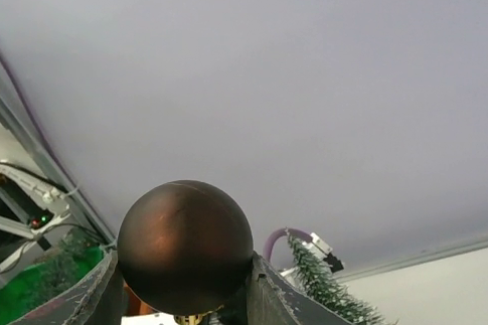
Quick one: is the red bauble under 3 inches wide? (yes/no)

Yes.

